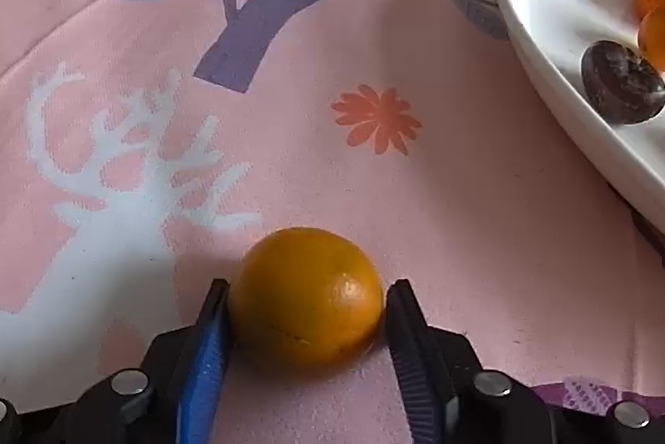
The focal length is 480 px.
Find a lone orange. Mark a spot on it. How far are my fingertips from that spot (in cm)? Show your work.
Where the fingertips would meet: at (308, 301), depth ≈ 13.1 cm
Lone orange: at (307, 297), depth ≈ 9.7 cm
Ahead = object depth - fingertip depth = 9.7 - 13.1 = -3.4 cm
Right of the fingertips ≈ 0.0 cm
Down from the fingertips ≈ -1.0 cm
Straight-line distance = √(ahead² + right² + down²) = √((-3.4)² + 0.0² + (-1.0)²) = 3.5 cm
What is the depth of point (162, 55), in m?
0.187
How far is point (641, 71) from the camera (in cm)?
16.5
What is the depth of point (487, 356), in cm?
12.0
